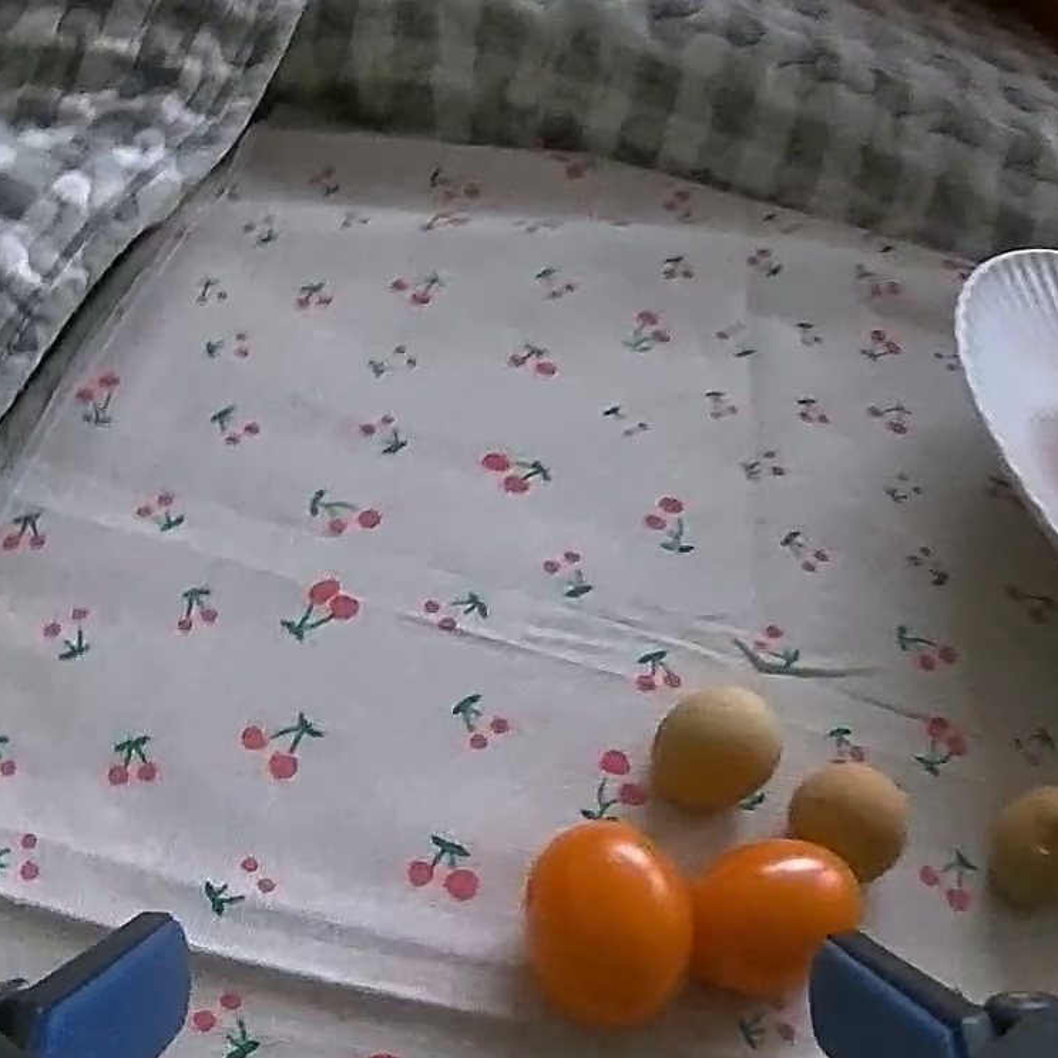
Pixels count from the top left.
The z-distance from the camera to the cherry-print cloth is 10.7 in.
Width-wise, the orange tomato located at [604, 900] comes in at 1.2 in.
